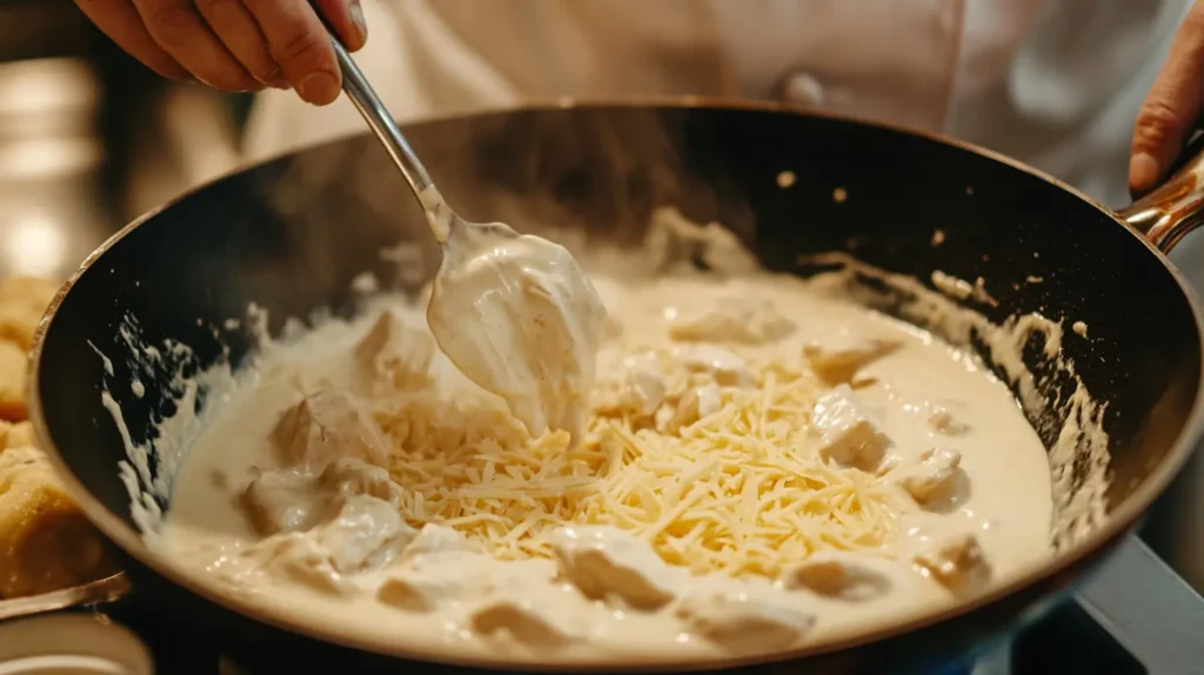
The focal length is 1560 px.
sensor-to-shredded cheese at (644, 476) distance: 403mm
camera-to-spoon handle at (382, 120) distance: 411mm
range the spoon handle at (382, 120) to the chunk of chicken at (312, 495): 99mm
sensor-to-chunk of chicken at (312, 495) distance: 396mm
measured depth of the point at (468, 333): 418mm
